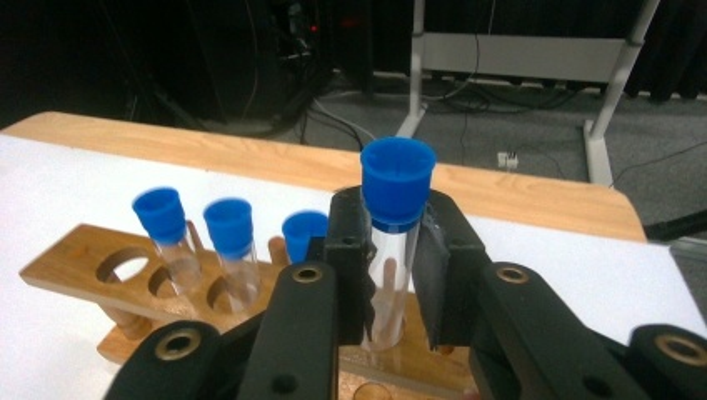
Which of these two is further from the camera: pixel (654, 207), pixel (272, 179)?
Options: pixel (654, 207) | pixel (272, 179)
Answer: pixel (654, 207)
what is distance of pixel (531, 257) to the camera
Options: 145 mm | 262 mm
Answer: 262 mm
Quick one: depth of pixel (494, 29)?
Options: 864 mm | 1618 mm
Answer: 1618 mm
